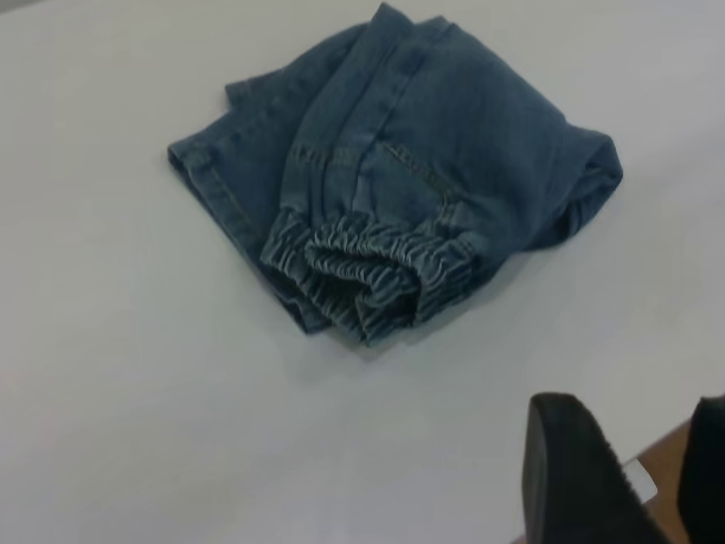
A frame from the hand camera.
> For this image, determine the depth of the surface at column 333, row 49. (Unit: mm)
593 mm.
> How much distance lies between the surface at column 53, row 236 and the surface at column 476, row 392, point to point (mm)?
309 mm.
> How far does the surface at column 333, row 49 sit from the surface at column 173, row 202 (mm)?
183 mm.
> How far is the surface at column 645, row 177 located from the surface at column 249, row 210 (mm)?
315 mm.
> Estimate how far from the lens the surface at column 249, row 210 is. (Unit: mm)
524 mm.
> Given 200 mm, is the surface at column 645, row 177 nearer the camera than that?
No.
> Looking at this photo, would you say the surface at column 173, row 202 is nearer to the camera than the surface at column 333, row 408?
No.
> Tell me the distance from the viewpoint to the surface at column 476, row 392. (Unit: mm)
473 mm.
